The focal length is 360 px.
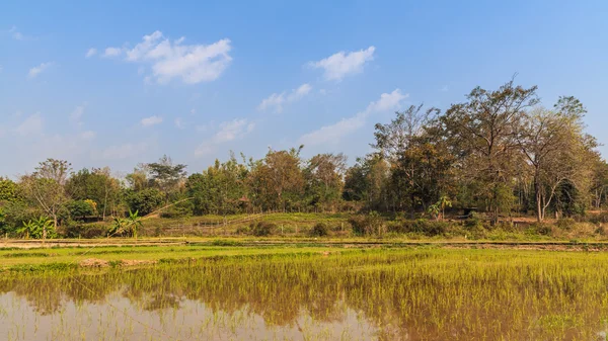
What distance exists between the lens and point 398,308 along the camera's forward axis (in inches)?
324

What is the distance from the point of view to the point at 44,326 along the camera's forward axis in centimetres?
714

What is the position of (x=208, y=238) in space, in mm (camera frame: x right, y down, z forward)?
(-7872, 5581, 29906)

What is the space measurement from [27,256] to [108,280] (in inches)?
380

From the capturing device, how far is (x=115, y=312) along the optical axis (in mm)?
8156

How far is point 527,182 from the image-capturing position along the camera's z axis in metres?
40.9

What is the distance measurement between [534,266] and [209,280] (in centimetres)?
1172

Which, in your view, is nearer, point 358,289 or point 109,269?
point 358,289

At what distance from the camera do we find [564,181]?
34812 mm

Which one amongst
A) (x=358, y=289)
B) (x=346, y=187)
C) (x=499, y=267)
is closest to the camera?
(x=358, y=289)

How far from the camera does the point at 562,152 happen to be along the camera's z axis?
31375mm

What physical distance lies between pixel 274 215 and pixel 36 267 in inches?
1354

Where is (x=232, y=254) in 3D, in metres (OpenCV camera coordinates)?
(-3.55, 4.18, 18.09)

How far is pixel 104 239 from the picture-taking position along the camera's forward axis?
1097 inches

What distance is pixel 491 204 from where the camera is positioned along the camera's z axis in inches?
1383

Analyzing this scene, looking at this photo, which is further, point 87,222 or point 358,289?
point 87,222

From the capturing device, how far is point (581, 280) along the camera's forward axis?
10758 mm

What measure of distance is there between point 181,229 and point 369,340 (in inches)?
1307

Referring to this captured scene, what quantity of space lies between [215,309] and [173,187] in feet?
208

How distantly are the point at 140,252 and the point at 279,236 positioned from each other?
1285cm

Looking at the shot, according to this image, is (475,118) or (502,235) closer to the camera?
(502,235)

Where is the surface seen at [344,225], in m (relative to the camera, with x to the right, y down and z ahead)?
(3.43, 4.68, 31.14)

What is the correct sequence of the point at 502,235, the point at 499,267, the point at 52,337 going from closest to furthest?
the point at 52,337 → the point at 499,267 → the point at 502,235
